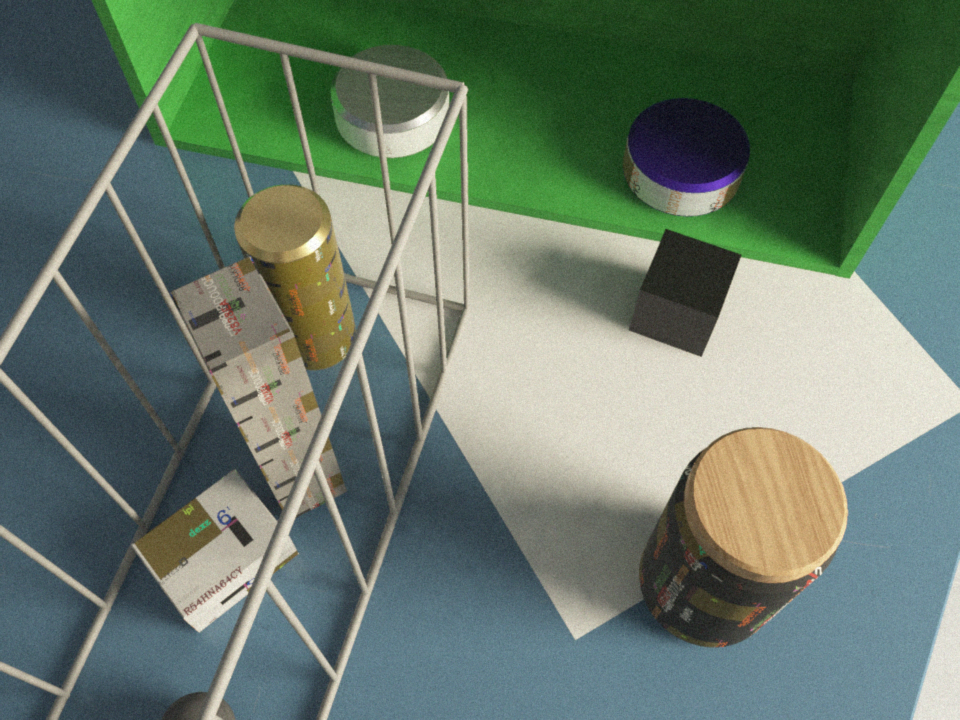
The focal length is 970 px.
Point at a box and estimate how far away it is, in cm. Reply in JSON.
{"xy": [211, 550], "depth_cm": 54.5}
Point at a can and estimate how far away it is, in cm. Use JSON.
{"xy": [300, 268], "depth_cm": 53.1}
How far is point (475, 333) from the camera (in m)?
0.651
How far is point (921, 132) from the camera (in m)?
0.543
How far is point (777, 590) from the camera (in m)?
0.444
